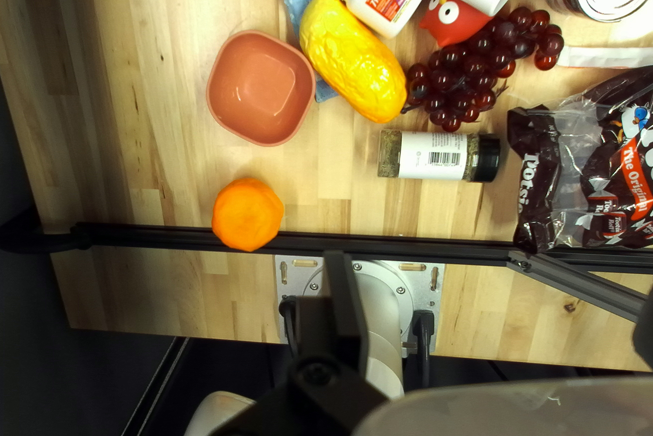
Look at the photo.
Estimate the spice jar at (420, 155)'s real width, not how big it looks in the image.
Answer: 0.041 meters.
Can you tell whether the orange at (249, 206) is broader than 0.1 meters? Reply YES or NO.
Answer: NO.
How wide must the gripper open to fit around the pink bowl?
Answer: 0.095 meters.
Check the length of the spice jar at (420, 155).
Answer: 0.106 meters.
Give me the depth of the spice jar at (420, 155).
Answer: 0.473 meters.
